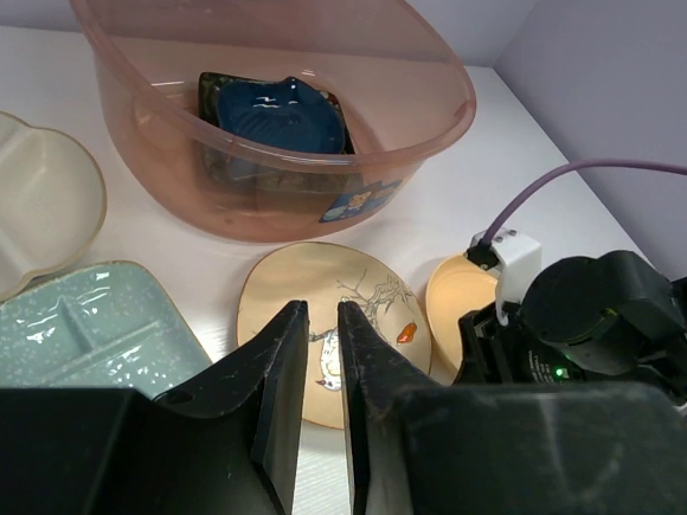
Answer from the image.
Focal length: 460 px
Query: What distance separates the spot at (74, 218) from the camera? Tell me briefly.
Result: It's about 40.8 cm away.
Query: Which of these two is further from the camera: the spot at (596, 394), the spot at (295, 51)? Tell me briefly.
Result: Probably the spot at (295, 51).
Query: Please report the distance between the lens and the spot at (512, 60). Tell me briefly.
Result: Its depth is about 94.9 cm.
Query: Which of these two is further from the camera: the spot at (549, 95), the spot at (305, 58)? Tell me briefly.
Result: The spot at (549, 95) is more distant.
Query: Please report the distance between the lens and the spot at (65, 227). Tell me briefly.
Result: I'd say 40.2 cm.
Query: Not the pixel distance, the real one: how far is the spot at (549, 95) from the spot at (65, 227)? Tell me briefly.
Result: About 85.9 cm apart.
Query: Straight-line distance, the spot at (305, 58) to the spot at (596, 394)? Tell me briefly.
Result: Estimated: 71.8 cm.
